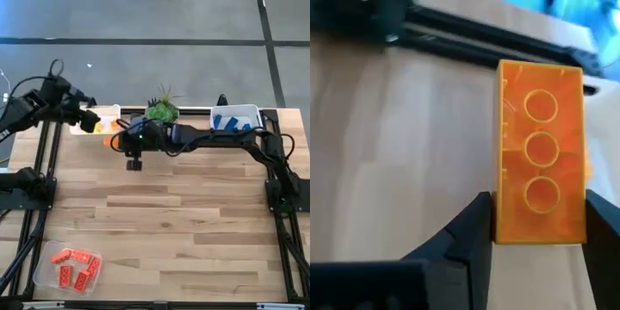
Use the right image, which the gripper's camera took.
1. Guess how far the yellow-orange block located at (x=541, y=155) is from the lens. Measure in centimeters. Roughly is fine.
around 10 centimeters
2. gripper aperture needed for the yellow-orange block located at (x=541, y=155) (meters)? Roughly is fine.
around 0.03 meters
